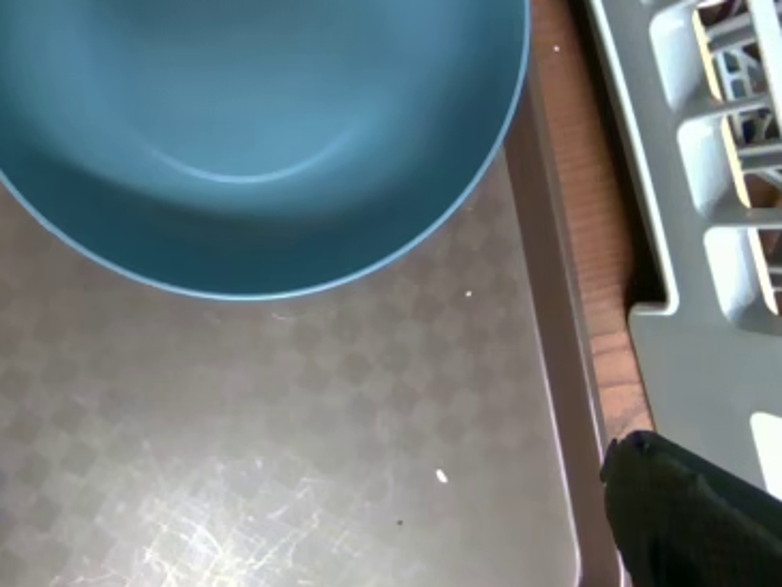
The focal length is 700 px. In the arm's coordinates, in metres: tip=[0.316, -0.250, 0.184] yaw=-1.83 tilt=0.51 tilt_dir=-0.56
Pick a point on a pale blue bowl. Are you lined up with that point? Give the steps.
Pale blue bowl: pixel (234, 22)
Spot straight below the gripper: (213, 319)
Gap right in the image ≈ 0.006 m
Gap up in the image ≈ 0.121 m
Image right, in the arm's axes = (cos(yaw), sin(yaw)) = (cos(-1.83), sin(-1.83)) = (-0.256, -0.967)
Image up, in the arm's axes = (-sin(yaw), cos(yaw)) = (0.967, -0.256)
Move = gap right × image right + gap up × image up = 0.006 × (-0.256, -0.967) + 0.121 × (0.967, -0.256) = (0.115, -0.037) m
New position = tip + move = (0.316, -0.250) + (0.115, -0.037) = (0.431, -0.287) m
Distance to move = √(0.115² + (-0.037)²) = 0.121 m
Lined up (within 0.02 m)? 0.121 ≥ 0.02, so no
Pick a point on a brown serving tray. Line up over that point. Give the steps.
Brown serving tray: pixel (320, 450)
Spot straight below the gripper: (213, 319)
Gap right in the image ≈ 0.044 m
Gap up in the image ≈ -0.054 m
Image right, in the arm's axes = (cos(yaw), sin(yaw)) = (cos(-1.83), sin(-1.83)) = (-0.256, -0.967)
Image up, in the arm's axes = (-sin(yaw), cos(yaw)) = (0.967, -0.256)
Move = gap right × image right + gap up × image up = 0.044 × (-0.256, -0.967) + (-0.054) × (0.967, -0.256) = (-0.063, -0.029) m
New position = tip + move = (0.316, -0.250) + (-0.063, -0.029) = (0.253, -0.279) m
Distance to move = √((-0.063)² + (-0.029)²) = 0.069 m
Lined up before moving (within 0.02 m)? 0.069 ≥ 0.02, so no
